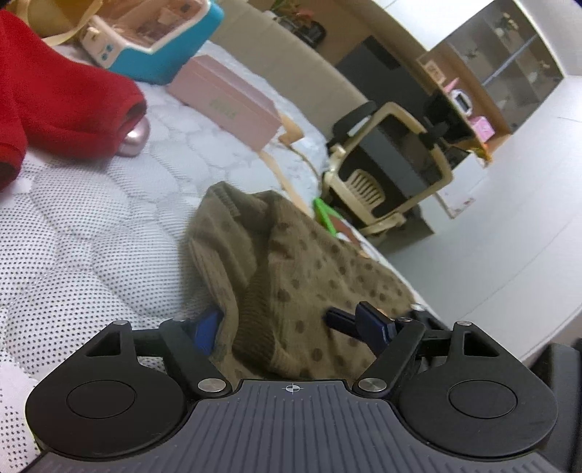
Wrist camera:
Give the pixel coordinates of a white mattress.
<90, 233>
Measure pixel <395, 130> to pixel <367, 59>, straight line. Roughly is fine.
The distance from pixel <395, 130> to pixel <367, 59> is 899mm.
What distance is pixel <281, 97> from the camera at? Roughly is fine.
Pixel <281, 97> has a depth from the camera of 1288mm.
